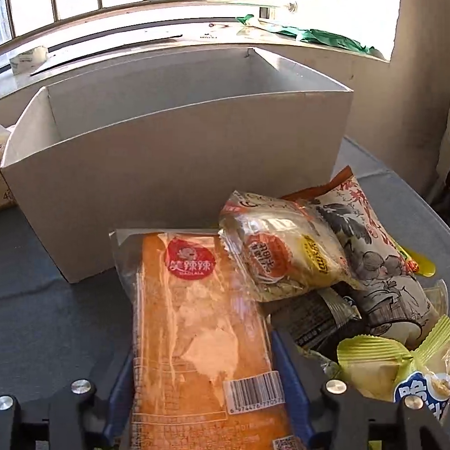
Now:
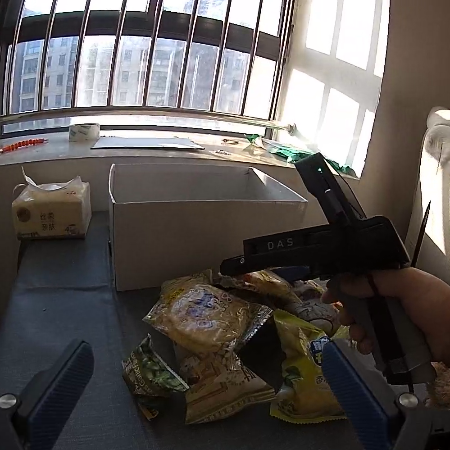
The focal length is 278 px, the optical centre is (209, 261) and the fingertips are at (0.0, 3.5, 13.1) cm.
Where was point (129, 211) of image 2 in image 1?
[37, 167]
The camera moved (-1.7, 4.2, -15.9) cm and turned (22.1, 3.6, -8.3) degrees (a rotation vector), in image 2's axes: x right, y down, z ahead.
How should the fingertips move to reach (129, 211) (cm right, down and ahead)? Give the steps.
Match in image 1: (37, 167)
Lens distortion: too large to triangulate
Estimated depth ~ 29.6 cm
Right of the camera ~ -8.8 cm
Down from the camera ~ -5.5 cm
Offset = (right, down, depth) - fingertips = (-8.8, -5.5, 29.6) - (0.0, 3.5, 13.1) = (-8.8, -9.0, 16.5) cm
If I closed now, would that point be between the fingertips? no
